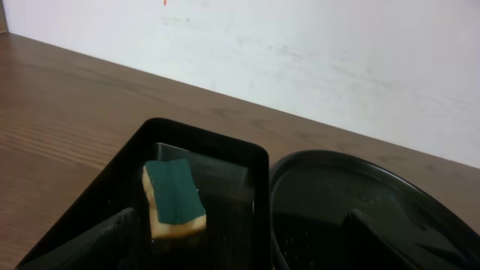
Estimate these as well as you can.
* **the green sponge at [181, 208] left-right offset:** Left: 6 centimeters.
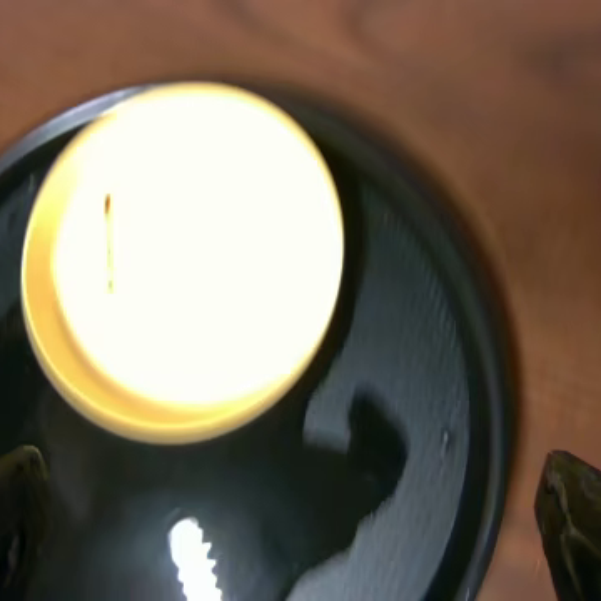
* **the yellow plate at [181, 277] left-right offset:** Left: 6 centimeters.
